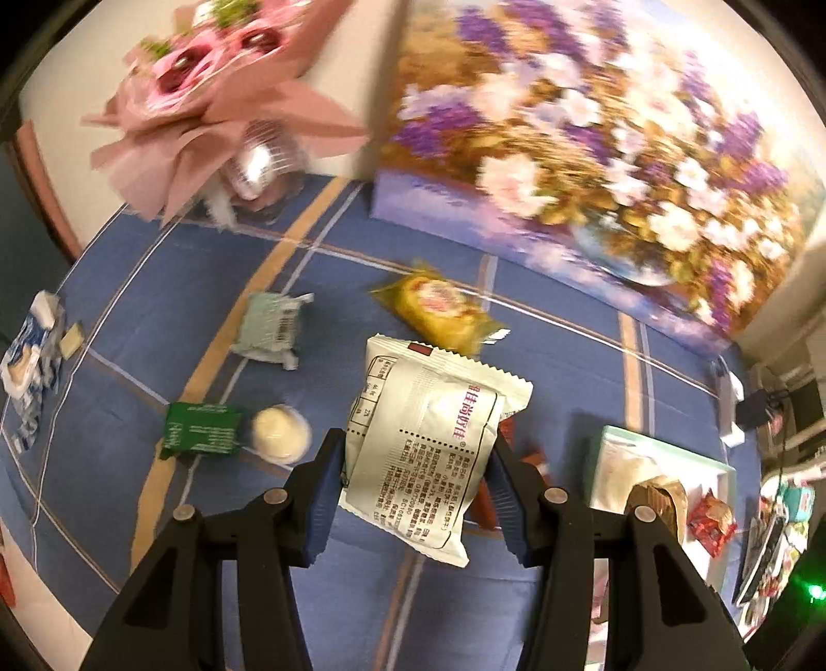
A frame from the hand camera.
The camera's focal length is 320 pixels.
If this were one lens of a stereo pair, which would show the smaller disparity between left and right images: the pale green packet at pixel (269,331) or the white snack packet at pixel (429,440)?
the pale green packet
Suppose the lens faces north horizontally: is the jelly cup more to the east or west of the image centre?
west
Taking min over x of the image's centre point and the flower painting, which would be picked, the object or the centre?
the centre
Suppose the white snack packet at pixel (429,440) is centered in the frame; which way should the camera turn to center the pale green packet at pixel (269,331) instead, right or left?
left
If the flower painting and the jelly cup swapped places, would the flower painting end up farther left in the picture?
yes
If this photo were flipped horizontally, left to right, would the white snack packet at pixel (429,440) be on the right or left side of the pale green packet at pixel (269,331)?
left
